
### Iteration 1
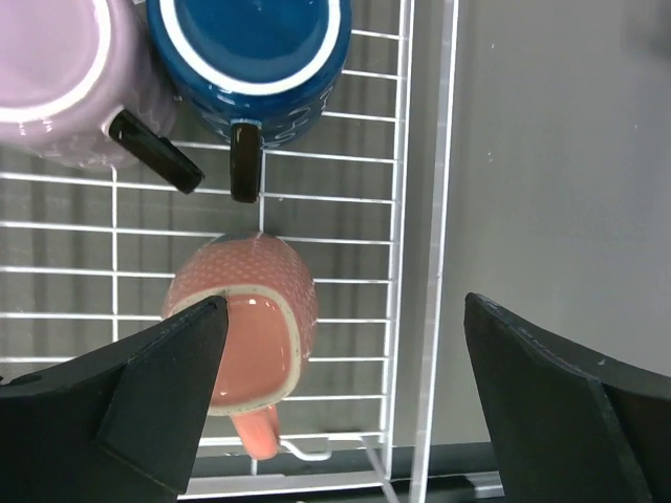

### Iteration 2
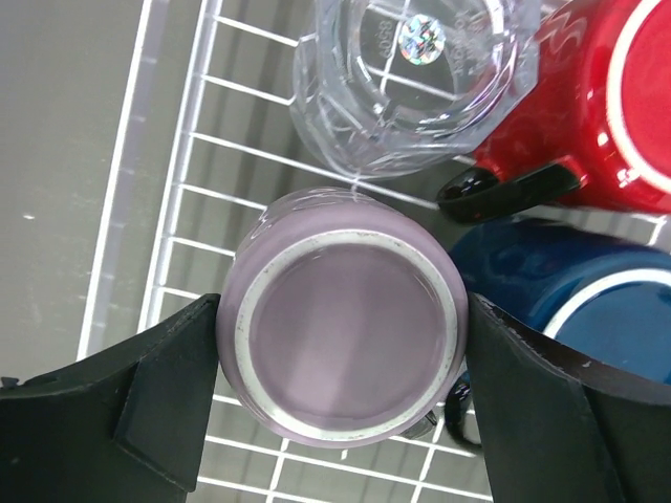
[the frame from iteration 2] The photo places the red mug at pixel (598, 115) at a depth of 0.123 metres.
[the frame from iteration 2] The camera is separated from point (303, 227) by 0.121 metres.
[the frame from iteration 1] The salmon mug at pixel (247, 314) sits 0.161 metres from the camera.
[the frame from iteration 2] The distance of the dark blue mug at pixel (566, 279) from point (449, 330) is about 0.044 metres.
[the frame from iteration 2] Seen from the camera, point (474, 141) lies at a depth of 0.118 metres.
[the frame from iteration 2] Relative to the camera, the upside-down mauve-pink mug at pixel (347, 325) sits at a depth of 0.129 metres.
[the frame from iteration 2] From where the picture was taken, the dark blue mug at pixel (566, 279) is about 0.135 metres away.
